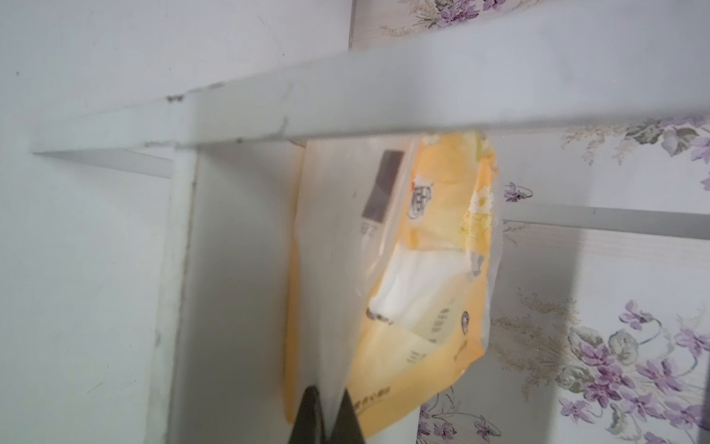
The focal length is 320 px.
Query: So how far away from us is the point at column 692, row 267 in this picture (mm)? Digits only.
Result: 287
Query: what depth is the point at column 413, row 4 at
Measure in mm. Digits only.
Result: 407
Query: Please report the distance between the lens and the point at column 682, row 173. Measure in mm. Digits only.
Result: 292
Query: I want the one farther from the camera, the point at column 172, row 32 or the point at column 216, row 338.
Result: point at column 172, row 32
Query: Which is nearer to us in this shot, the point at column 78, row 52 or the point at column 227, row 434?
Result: point at column 227, row 434
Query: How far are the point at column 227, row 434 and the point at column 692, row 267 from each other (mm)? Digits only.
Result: 366
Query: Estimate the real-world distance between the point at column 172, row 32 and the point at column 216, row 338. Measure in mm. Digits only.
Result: 222
